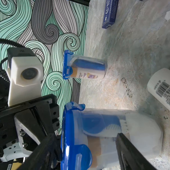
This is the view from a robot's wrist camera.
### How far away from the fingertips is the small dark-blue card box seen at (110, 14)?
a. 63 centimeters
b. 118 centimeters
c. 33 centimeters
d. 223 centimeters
c. 33 centimeters

